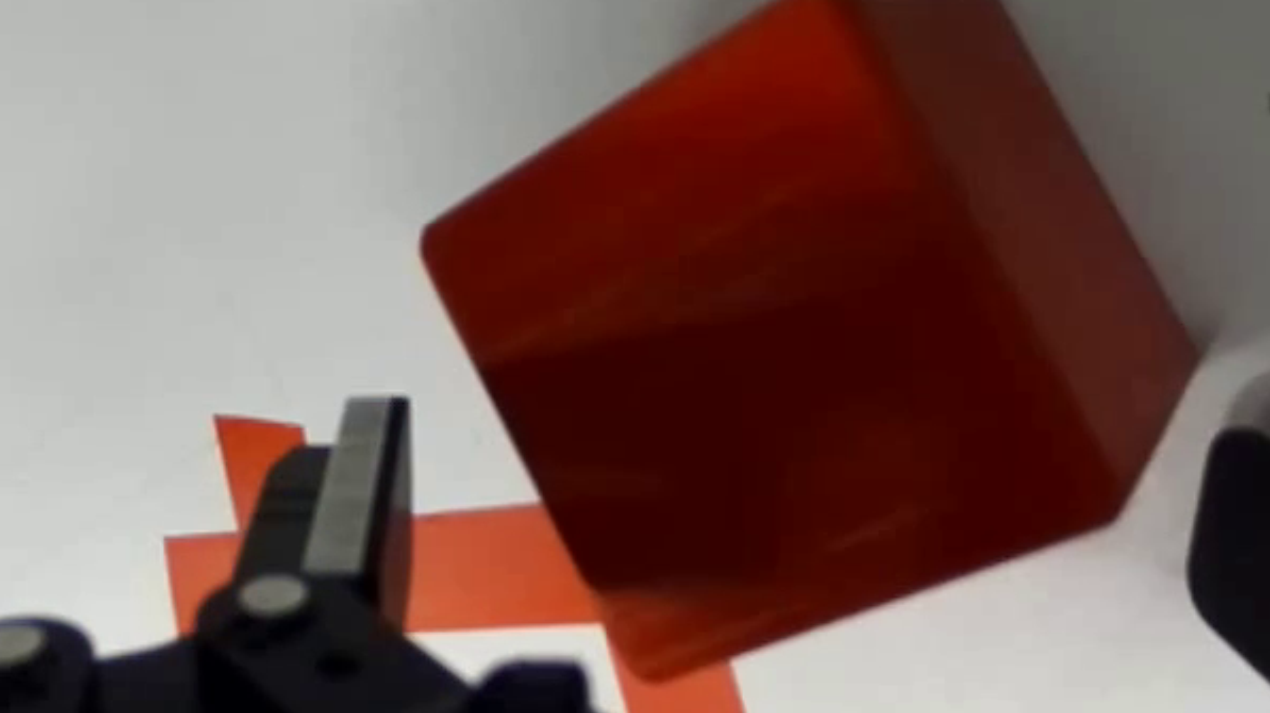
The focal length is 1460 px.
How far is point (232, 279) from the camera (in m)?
0.23
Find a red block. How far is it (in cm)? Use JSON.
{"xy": [826, 341], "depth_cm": 12.0}
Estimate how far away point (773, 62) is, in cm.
11.8
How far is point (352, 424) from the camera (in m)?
0.16
